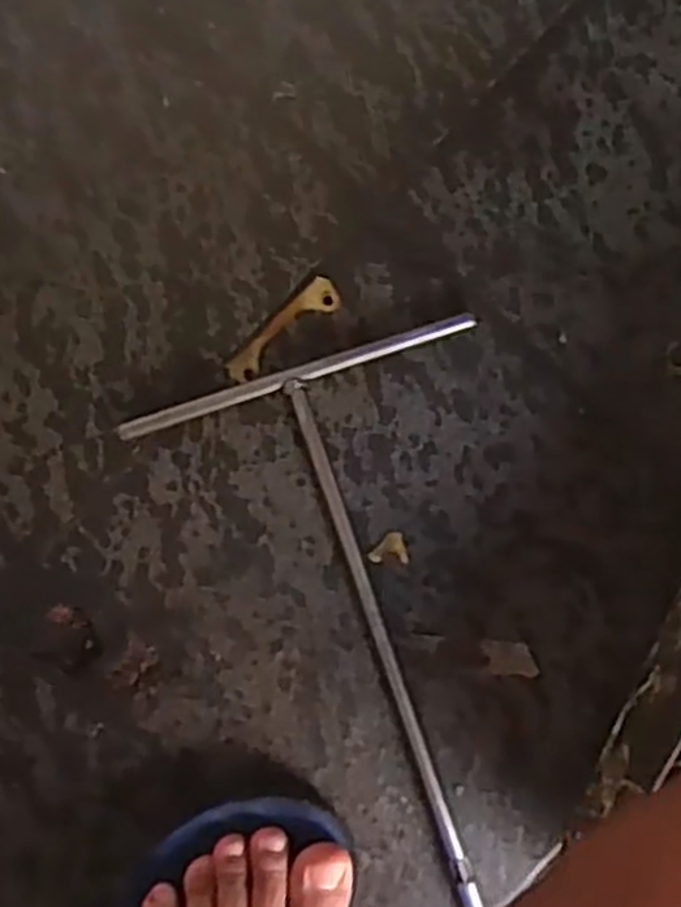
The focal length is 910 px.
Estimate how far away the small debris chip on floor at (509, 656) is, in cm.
46.8
